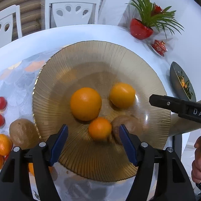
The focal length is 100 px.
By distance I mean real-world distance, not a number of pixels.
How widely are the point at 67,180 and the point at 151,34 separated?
732 mm

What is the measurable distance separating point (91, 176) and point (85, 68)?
0.691ft

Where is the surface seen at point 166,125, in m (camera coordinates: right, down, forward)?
(0.146, 0.052, 0.167)

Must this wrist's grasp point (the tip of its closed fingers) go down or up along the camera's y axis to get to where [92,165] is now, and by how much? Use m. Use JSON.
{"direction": "down", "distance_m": 0.061}

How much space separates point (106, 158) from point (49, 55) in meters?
0.29

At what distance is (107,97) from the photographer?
0.22 meters

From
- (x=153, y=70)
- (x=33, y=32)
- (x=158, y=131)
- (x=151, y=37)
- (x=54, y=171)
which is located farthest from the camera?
(x=33, y=32)

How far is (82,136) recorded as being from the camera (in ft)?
0.54

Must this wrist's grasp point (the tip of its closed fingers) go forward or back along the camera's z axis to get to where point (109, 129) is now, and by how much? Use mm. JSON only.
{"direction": "forward", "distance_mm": 30}

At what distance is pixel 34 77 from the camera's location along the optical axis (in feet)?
0.59

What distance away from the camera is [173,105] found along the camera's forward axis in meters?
0.10

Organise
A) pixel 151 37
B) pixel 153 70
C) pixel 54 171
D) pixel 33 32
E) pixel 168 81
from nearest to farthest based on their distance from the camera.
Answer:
pixel 54 171
pixel 153 70
pixel 168 81
pixel 151 37
pixel 33 32

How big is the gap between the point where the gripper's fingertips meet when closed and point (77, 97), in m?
0.05

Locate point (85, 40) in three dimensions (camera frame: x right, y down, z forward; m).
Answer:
(-0.052, -0.232, 0.310)

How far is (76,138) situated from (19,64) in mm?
258

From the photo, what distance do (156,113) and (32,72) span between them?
12.46 inches

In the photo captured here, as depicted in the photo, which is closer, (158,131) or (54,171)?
(54,171)

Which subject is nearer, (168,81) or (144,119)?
(144,119)

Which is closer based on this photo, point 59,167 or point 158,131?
point 59,167

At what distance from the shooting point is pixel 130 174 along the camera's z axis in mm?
107

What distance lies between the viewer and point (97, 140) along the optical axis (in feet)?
0.53

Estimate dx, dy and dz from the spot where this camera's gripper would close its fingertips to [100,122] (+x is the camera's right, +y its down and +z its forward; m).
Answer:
(0.010, 0.000, 0.027)

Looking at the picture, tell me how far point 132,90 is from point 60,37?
31.6 cm

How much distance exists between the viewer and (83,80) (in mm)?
214

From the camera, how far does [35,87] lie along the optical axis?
0.11m

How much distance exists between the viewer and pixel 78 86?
20.4 centimetres

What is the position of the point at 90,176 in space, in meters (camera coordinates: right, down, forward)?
(-0.010, 0.096, 0.093)
